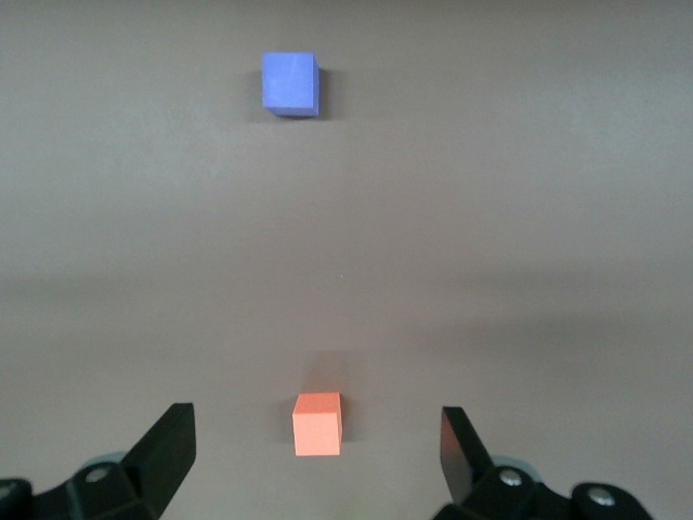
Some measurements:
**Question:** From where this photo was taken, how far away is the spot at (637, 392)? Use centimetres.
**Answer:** 59.7 cm

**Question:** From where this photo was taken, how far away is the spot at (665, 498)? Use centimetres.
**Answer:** 62.4 cm

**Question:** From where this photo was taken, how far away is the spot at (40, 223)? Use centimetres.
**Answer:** 58.1 cm

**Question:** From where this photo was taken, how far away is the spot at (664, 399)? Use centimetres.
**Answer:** 59.7 cm

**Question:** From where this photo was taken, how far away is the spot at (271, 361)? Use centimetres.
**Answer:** 60.7 cm

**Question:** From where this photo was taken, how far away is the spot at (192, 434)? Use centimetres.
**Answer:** 16.1 cm

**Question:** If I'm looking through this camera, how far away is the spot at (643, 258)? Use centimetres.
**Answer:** 56.3 cm

